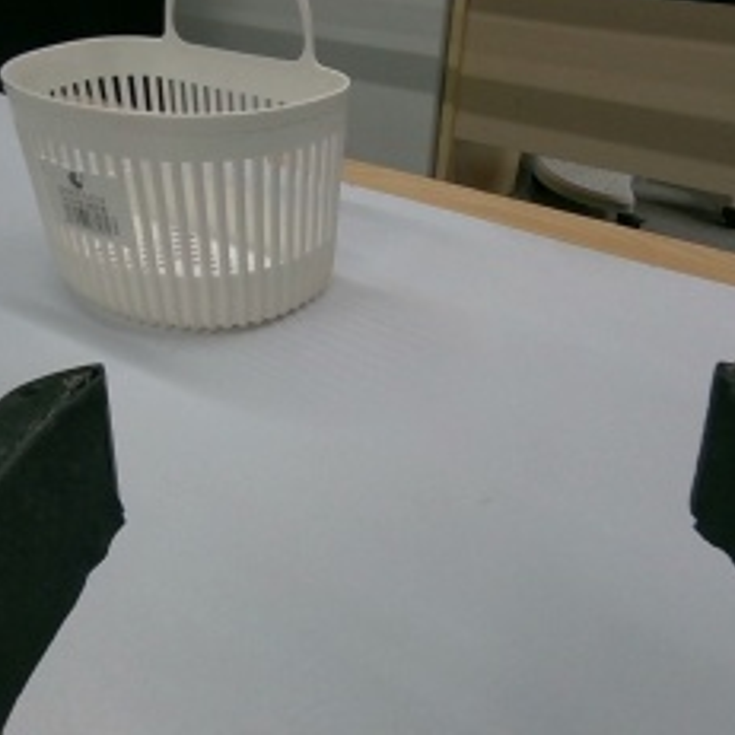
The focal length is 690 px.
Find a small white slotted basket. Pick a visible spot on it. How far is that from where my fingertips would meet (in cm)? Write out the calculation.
Where the fingertips would meet: pixel (399, 393), depth ≈ 11.2 cm
Small white slotted basket: pixel (186, 135), depth ≈ 25.8 cm
Ahead = object depth - fingertip depth = 25.8 - 11.2 = 14.6 cm
Right of the fingertips ≈ -6.8 cm
Down from the fingertips ≈ -8.8 cm
Distance = √(ahead² + right² + down²) = √(14.6² + (-6.8)² + (-8.8)²) = 18.4 cm
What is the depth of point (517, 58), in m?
1.38
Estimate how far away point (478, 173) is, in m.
1.76
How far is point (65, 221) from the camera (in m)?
0.30
